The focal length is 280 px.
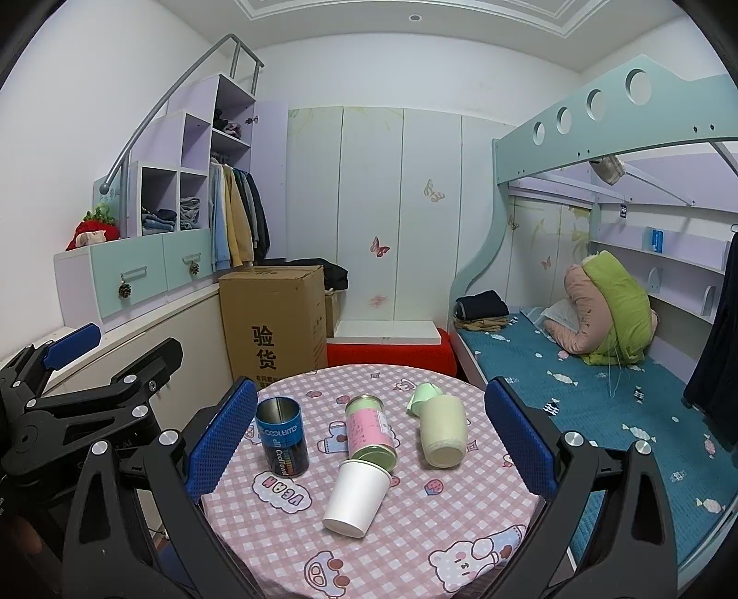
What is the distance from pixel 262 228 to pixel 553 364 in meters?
1.82

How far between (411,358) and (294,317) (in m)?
0.74

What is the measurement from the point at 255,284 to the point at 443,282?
122.5 cm

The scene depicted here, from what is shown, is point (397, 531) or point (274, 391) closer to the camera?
point (397, 531)

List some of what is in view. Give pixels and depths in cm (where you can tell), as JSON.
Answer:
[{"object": "pale cream cup", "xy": [444, 431], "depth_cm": 37.2}, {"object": "small folded green paper scrap", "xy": [423, 395]}, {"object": "round counter", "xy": [461, 521], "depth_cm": 27.0}, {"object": "white paper cup", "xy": [358, 498], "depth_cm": 27.2}]

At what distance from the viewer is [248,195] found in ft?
4.91

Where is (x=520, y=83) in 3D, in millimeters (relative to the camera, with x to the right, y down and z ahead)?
(1161, -1652, 1463)

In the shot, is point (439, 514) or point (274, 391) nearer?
point (439, 514)

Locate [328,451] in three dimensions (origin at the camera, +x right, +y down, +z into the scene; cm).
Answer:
(-6.5, 25.0, 41.7)

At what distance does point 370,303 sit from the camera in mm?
1938

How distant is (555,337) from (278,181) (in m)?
1.98

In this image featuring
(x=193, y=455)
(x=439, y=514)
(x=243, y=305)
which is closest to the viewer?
(x=193, y=455)

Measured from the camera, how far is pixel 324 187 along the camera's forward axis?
1.75m

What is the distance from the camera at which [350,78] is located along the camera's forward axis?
5.034ft

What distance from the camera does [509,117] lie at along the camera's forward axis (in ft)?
5.12

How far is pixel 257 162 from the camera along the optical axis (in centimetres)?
162.6

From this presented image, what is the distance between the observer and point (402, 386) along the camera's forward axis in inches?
24.20

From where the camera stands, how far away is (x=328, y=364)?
1596mm
